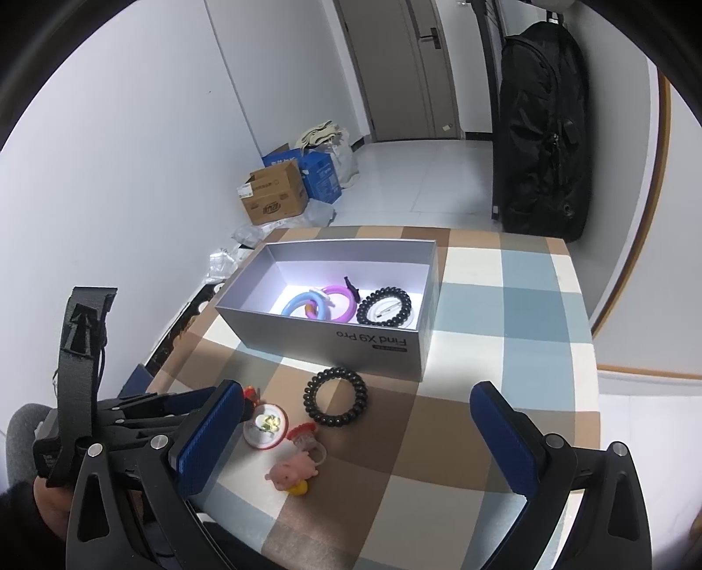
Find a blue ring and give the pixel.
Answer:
(303, 307)

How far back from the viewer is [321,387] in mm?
214

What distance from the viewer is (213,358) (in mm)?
262

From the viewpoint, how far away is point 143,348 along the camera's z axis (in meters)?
0.798

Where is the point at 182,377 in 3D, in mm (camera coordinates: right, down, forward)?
(-200, 83, 251)

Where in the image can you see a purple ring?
[340,303]

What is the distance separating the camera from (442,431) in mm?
166

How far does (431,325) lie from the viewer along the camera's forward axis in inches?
8.29

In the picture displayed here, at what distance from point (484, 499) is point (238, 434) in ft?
0.640

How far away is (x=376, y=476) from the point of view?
6.05 inches

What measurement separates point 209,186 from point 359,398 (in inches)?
46.58

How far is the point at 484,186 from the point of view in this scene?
126.4cm

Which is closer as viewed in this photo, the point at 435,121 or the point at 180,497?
the point at 180,497

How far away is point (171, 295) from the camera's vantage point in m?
0.908

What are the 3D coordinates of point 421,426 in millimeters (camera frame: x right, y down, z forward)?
(44, 86, 172)

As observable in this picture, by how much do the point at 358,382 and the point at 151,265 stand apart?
3.340ft

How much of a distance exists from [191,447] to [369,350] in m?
0.136

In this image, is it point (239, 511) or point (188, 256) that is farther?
point (188, 256)
